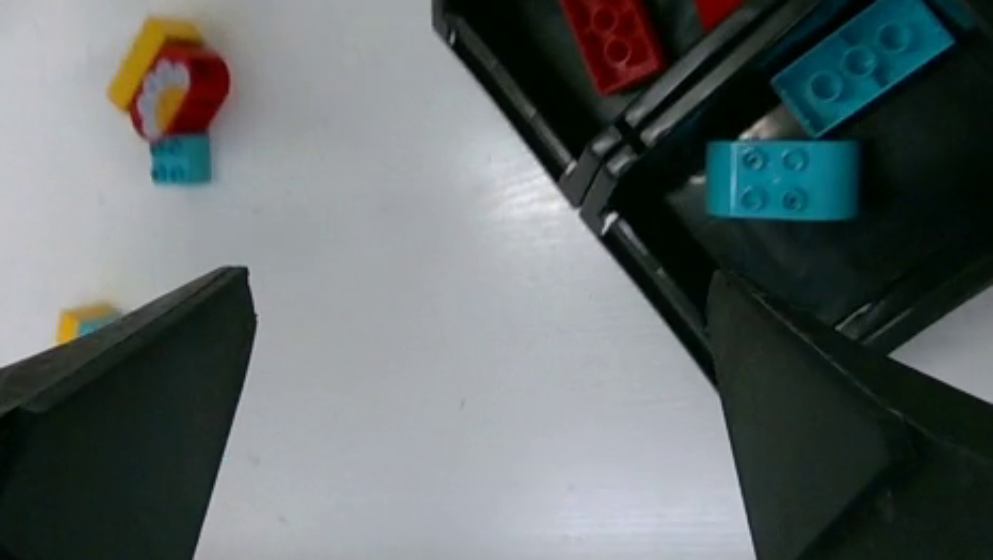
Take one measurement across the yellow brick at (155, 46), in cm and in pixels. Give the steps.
Actual span: about 6.8 cm
Edges: (108, 91), (183, 21)
Span in the image = sqrt((183 - 108)^2 + (91 - 21)^2) = 103 px
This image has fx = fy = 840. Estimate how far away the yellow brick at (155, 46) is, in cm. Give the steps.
Depth = focal length * actual span / span in the image = 840 * 6.8 / 103 = 55.5 cm
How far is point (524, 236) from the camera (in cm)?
44.0
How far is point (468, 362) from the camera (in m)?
0.46
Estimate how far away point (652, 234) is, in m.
0.38
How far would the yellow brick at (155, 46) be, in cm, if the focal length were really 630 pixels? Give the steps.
Depth = focal length * actual span / span in the image = 630 * 6.8 / 103 = 41.6 cm
